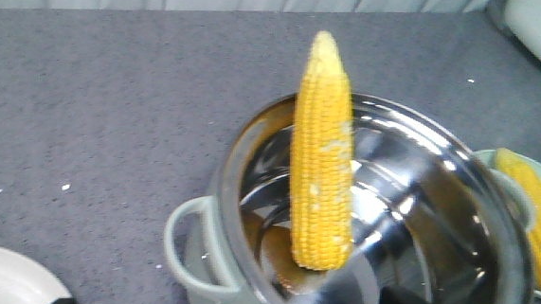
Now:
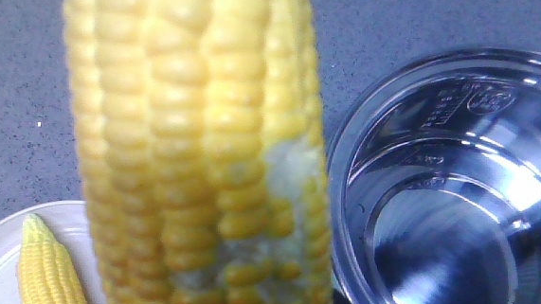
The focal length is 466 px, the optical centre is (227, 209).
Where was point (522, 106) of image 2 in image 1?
[361, 140]
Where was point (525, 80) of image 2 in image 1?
[362, 117]
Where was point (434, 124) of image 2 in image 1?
hidden
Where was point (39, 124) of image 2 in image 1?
out of view
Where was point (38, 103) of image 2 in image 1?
out of view
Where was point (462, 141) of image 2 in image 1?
hidden
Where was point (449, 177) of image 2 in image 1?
hidden
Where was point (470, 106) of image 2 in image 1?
hidden
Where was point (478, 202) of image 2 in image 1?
hidden
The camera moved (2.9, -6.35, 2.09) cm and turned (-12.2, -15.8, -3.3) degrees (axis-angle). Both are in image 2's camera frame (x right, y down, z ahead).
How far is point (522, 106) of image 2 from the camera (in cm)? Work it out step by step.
In image 1: (361, 140)
Lens distortion: small
Without the rotation = (361, 140) rotated by (12.2, 15.8, 3.3) degrees = (539, 29)
Disparity in y = 29 - 106 = -77 px
Pixels from centre = 29 - 209 = -180 px
Depth = (focal length × move down - pixels from centre × move ahead) / disparity = (466 × (-6.35) - (-180) × 2.09) / (-77) = (-2959.1 - (-376.2)) / (-77) = -2582.9 / (-77) = 33.5 cm
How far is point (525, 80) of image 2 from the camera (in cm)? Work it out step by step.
In image 1: (362, 117)
Lens distortion: small
Without the rotation = (362, 117) rotated by (12.2, 15.8, 3.3) degrees = (545, 0)
Disparity in y = 0 - 80 = -80 px
Pixels from centre = 0 - 209 = -209 px
Depth = (focal length × move down - pixels from centre × move ahead) / disparity = (466 × (-6.35) - (-209) × 2.09) / (-80) = (-2959.1 - (-436.81)) / (-80) = -2522.29 / (-80) = 31.5 cm
